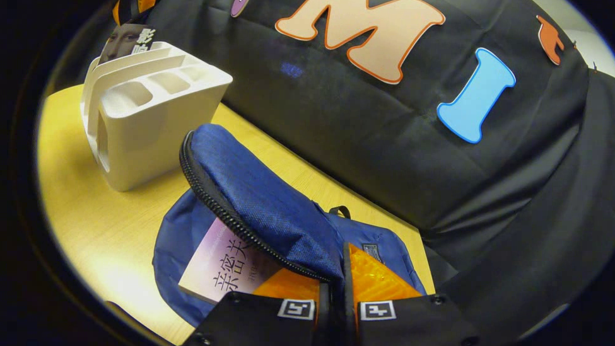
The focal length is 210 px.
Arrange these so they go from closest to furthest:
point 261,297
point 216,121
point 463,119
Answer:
point 261,297, point 463,119, point 216,121

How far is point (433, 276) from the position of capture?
0.615 metres

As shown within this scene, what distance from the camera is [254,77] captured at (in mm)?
539

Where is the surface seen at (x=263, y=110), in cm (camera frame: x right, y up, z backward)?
(-14.0, 21.2, -58.0)

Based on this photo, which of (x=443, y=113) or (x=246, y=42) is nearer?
(x=443, y=113)

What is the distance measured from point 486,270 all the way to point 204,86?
1035mm

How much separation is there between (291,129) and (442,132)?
42.2 cm

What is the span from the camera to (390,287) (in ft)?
0.258

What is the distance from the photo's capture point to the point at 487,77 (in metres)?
0.307

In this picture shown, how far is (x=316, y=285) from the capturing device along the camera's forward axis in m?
0.086

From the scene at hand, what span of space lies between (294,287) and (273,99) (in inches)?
22.31

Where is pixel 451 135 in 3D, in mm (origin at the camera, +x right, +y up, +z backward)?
(372, 109, -419)

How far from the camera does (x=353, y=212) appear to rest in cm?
51.0

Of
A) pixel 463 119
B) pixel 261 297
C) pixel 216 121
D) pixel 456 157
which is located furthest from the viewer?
pixel 216 121

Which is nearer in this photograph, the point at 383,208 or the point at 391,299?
the point at 391,299

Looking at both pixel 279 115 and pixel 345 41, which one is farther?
pixel 279 115

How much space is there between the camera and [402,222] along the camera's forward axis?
57.8 centimetres

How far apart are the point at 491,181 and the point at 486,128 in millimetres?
193

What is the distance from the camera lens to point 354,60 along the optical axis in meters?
0.416

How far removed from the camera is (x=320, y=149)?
572 mm

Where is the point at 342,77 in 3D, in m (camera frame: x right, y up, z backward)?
(0.080, 0.273, -0.452)

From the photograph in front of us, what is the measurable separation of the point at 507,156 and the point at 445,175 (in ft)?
0.746

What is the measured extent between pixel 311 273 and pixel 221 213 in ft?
0.181
